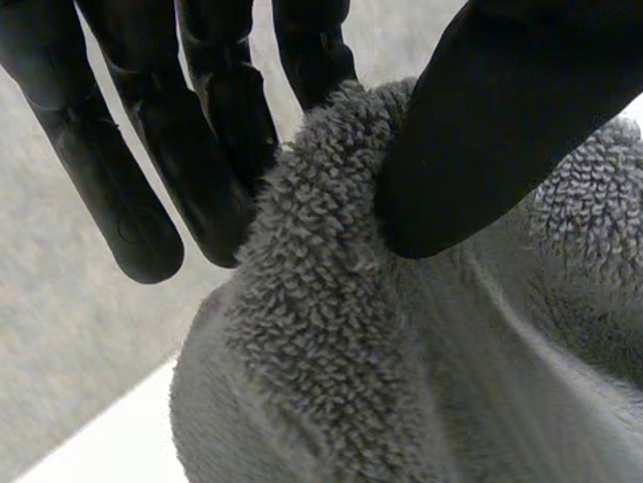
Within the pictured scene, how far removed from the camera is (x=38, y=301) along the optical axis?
0.603 m

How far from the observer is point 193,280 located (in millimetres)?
691

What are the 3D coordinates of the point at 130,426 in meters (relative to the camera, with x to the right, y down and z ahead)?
(-0.212, 0.204, 0.559)

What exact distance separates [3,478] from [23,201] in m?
0.333

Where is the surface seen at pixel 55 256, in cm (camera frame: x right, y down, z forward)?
(-31.9, 1.7, 61.0)

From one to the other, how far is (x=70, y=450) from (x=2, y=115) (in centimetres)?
39.7

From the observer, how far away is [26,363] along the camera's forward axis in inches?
23.56

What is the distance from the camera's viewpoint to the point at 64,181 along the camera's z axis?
0.612 meters

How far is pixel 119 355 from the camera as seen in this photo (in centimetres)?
64.9

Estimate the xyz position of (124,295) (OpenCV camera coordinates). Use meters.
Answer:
(-0.250, 0.068, 0.650)

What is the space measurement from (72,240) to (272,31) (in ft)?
1.264

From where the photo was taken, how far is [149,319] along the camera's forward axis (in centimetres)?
66.5

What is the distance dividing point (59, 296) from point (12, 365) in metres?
0.097

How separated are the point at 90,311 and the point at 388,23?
59.8 cm

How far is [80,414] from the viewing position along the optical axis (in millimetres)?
629

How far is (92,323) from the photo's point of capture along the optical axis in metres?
0.633

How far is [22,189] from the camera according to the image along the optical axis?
0.591m
